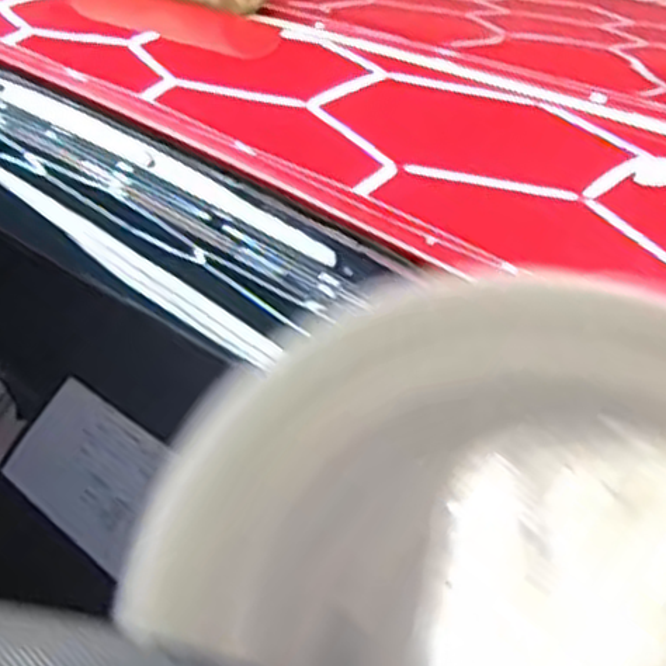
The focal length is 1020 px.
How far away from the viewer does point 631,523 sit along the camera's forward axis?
0.661ft

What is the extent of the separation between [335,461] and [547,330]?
74mm

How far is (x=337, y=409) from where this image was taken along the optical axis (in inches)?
11.82

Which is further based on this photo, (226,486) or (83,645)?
(226,486)

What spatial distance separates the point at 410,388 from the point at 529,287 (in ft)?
0.158

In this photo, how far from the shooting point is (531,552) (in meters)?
0.195

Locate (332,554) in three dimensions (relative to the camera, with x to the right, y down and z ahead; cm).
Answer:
(-0.1, 6.0, 28.5)

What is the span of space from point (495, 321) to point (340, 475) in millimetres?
65

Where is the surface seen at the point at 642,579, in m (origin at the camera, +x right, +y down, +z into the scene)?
(0.055, 0.044, 0.192)

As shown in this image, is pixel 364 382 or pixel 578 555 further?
pixel 364 382

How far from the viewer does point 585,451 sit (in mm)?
213

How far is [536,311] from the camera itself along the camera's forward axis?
12.19 inches

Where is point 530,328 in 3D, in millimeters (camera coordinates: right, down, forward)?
(58, -2, 307)

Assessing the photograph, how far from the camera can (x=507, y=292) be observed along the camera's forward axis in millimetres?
310

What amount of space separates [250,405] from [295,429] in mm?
17

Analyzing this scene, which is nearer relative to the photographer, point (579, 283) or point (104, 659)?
point (104, 659)

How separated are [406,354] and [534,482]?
4.10 inches

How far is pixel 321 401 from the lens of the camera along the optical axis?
30.2cm

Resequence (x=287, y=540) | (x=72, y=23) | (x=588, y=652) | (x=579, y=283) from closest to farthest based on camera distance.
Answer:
(x=588, y=652) < (x=287, y=540) < (x=579, y=283) < (x=72, y=23)

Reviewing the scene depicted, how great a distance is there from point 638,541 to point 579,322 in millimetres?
119

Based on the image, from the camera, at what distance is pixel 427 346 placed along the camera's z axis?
0.999 ft

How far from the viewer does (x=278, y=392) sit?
0.305m

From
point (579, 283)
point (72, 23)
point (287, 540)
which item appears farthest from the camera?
point (72, 23)
